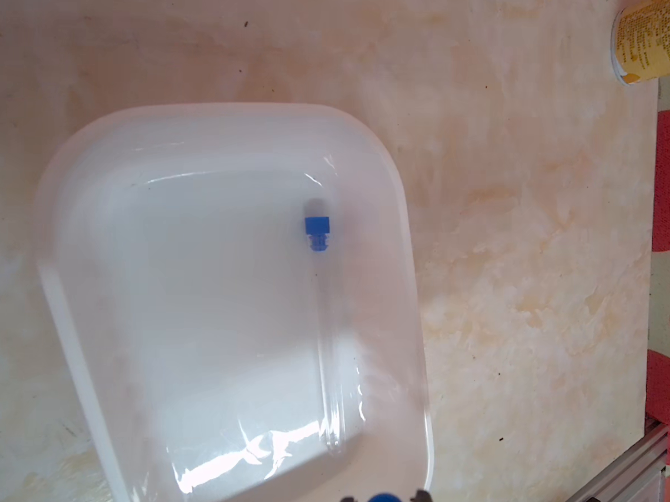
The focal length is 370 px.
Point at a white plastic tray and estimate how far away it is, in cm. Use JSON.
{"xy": [177, 191], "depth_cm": 20.5}
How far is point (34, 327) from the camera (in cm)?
18.3
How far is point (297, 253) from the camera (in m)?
0.244
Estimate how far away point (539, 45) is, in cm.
34.4
